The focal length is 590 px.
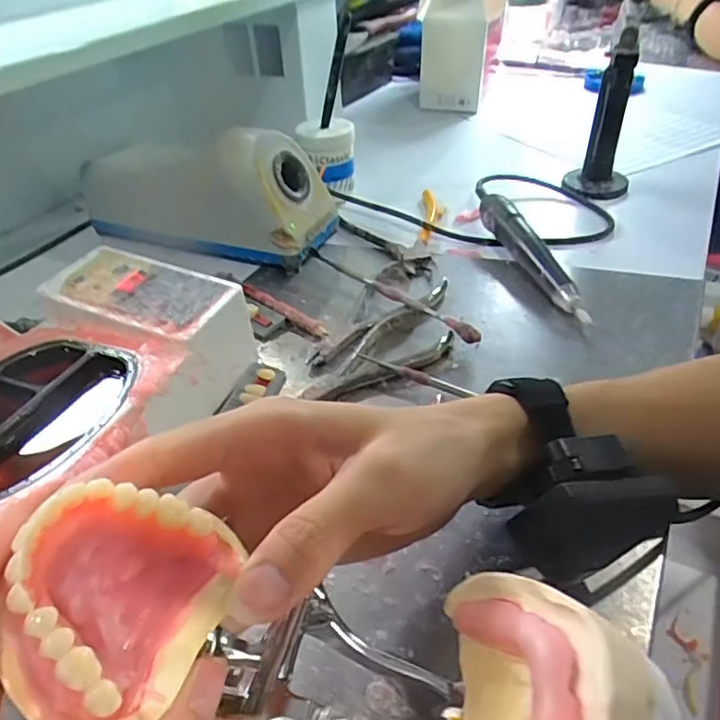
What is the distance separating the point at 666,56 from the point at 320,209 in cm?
90.4

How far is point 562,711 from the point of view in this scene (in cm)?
13.2

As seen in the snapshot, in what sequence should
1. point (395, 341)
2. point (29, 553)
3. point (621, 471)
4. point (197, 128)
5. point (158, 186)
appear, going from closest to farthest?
point (29, 553) → point (621, 471) → point (395, 341) → point (158, 186) → point (197, 128)

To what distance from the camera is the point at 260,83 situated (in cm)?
72.9

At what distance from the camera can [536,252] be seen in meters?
0.451

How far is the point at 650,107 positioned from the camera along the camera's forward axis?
2.628ft

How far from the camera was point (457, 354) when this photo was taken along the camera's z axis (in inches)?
15.41

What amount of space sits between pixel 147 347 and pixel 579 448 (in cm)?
22.5

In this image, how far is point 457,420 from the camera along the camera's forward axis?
225 millimetres

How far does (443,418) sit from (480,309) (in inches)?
8.59

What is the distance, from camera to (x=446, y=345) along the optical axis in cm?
39.3

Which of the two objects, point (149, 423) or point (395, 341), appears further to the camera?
point (395, 341)

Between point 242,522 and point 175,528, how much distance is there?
2.18 inches

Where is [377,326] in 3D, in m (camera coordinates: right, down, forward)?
(0.012, -0.023, 0.407)

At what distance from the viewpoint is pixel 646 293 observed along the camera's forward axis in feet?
1.455

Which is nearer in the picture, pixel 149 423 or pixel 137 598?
pixel 137 598

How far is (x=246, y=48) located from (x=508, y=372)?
0.551 m

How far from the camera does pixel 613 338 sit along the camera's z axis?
394mm

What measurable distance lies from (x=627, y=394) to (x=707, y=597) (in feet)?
0.895

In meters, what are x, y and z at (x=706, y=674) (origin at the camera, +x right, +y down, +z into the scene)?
(0.230, 0.208, 0.393)

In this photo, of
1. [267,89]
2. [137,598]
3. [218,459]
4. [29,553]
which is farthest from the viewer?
[267,89]

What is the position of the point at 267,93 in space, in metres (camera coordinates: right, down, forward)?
(-0.115, -0.330, 0.735)

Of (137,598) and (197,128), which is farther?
(197,128)
